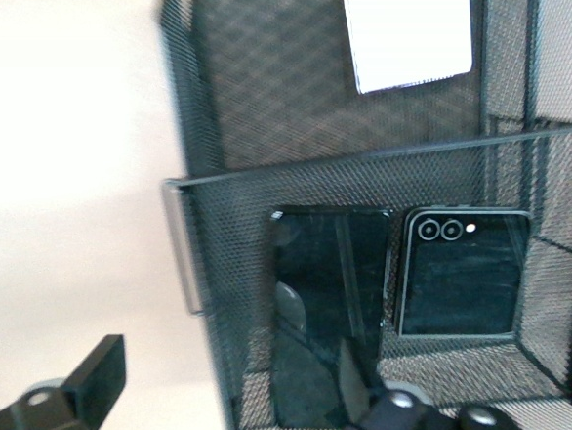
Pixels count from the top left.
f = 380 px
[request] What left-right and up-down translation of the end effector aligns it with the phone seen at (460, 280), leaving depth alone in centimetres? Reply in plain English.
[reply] Depth aside, aligning with the phone seen at (460, 280) needs a move of 13.1 cm to the right and 1.0 cm up.
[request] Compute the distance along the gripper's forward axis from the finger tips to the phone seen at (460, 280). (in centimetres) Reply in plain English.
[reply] Moving straight along its axis, the tool tip reaches the level of the phone seen at (460, 280) after 6.2 cm.
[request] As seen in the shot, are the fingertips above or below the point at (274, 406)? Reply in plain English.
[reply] The fingertips appear above the point at (274, 406) in the shot.
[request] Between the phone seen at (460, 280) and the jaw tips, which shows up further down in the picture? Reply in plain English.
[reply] In the picture, the jaw tips appear further down.
